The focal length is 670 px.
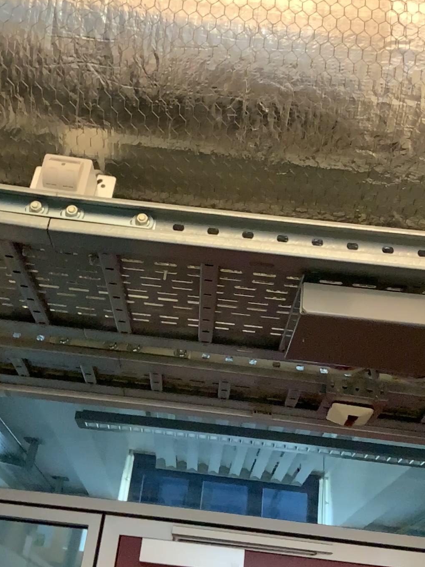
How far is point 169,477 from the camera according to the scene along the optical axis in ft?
7.76

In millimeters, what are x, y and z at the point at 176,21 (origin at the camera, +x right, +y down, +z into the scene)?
(-54, -385, 978)

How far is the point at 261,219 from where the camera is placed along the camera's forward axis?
95 centimetres

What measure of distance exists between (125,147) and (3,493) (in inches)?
48.9

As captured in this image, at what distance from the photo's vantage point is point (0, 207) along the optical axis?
948 millimetres

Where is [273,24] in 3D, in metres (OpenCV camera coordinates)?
(0.09, -0.38, 0.98)

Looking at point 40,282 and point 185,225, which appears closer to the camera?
point 185,225

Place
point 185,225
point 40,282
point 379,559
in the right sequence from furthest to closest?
1. point 379,559
2. point 40,282
3. point 185,225

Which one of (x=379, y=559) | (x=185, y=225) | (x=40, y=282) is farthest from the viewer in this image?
(x=379, y=559)

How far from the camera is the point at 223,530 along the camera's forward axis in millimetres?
1839

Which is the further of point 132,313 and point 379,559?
point 379,559

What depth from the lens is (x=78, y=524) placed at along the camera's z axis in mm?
1909

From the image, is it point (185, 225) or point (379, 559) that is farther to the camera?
point (379, 559)

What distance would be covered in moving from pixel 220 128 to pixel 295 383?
56cm

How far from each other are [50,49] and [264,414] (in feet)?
2.93

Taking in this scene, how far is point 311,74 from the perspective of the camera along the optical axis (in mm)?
971

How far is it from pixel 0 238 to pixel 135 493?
5.30 ft

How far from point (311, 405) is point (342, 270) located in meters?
0.57

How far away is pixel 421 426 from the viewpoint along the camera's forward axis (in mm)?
1484

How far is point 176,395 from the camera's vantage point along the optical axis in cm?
152

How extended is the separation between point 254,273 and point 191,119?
0.82ft

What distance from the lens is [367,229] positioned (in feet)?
3.16

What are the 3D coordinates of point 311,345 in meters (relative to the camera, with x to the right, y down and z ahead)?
(0.15, 0.09, 1.03)
